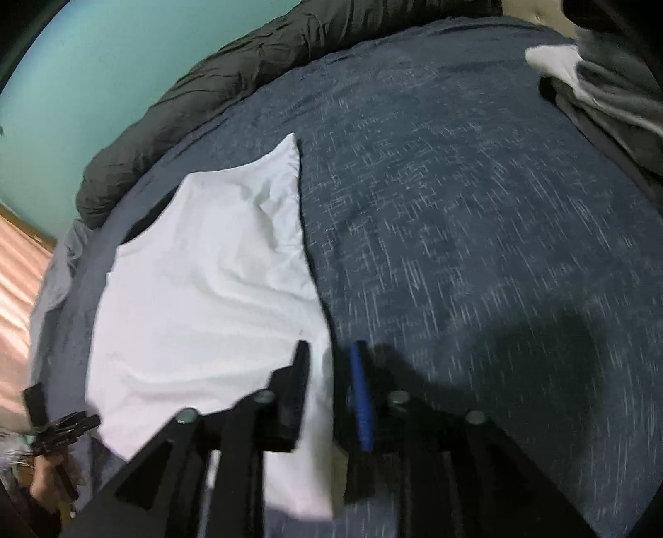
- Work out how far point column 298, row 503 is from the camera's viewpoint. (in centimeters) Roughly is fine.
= 11
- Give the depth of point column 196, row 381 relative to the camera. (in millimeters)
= 181
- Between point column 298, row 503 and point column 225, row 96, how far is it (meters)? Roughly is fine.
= 0.89
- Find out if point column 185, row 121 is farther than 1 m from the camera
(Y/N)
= N
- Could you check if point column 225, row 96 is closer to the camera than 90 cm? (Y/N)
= Y
